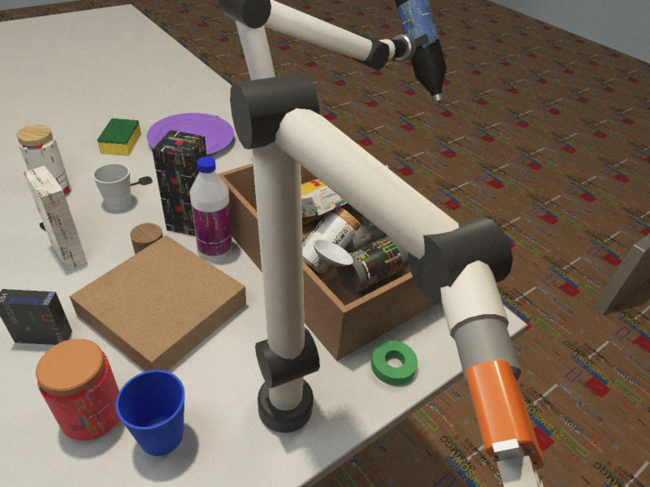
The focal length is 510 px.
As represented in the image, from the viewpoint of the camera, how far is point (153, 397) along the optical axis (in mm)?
701

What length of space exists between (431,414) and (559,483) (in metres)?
0.444

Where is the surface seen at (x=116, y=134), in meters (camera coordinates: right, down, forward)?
(-0.488, -0.256, 1.200)

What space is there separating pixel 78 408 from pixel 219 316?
25.6 cm

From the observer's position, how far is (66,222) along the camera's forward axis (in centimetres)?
86.7

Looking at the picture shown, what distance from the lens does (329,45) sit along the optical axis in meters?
1.135

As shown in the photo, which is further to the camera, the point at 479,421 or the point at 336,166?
the point at 336,166

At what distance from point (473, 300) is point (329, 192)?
1.690 feet

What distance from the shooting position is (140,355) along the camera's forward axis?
75.3 centimetres

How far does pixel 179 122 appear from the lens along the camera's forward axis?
1310 mm

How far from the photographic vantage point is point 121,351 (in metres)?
0.806

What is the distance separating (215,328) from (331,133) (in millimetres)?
495

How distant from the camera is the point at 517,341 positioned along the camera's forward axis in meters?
2.075

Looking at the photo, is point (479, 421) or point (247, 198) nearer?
point (479, 421)

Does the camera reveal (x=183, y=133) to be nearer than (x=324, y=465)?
No

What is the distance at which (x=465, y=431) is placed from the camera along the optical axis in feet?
5.799

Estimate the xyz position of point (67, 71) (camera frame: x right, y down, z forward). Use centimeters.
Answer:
(-75.4, -50.2, 149.9)
